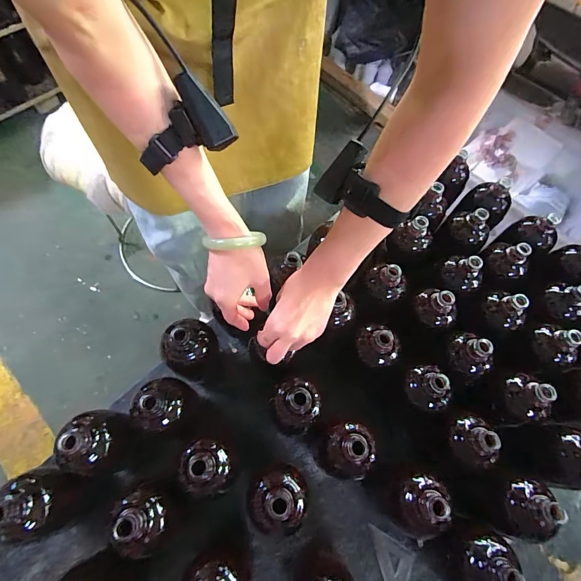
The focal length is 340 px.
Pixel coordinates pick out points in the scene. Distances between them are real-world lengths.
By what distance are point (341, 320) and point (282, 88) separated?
0.364 m

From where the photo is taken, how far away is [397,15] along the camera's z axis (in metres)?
1.190

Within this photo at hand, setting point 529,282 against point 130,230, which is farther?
point 130,230

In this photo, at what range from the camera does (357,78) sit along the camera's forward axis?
1.374 metres

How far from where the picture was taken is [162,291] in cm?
104.8

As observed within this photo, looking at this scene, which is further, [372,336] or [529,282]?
[529,282]

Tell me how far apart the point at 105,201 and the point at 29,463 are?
2.218 ft

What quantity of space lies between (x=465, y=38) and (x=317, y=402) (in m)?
0.418

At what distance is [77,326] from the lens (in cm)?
100.5

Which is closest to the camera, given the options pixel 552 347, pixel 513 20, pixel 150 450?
pixel 513 20

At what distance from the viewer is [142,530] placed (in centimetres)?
39.3

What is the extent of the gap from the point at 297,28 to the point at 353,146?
0.743ft

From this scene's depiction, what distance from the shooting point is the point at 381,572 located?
21.26 inches

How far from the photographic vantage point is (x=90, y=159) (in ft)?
2.160

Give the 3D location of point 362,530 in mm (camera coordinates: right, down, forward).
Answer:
(117, 393, 557)

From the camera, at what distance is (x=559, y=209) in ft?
3.596

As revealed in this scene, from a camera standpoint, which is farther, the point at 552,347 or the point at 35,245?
the point at 35,245

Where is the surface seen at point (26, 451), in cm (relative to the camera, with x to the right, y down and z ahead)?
(-65.7, 40.1, 84.7)

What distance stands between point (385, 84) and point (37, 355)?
4.988 ft

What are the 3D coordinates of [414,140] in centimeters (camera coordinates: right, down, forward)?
(11.0, -13.3, 30.3)

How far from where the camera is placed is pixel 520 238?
2.092 ft

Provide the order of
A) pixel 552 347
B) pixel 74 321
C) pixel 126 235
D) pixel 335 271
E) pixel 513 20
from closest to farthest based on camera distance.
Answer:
1. pixel 513 20
2. pixel 335 271
3. pixel 552 347
4. pixel 74 321
5. pixel 126 235

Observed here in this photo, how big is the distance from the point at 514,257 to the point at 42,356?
1169 mm
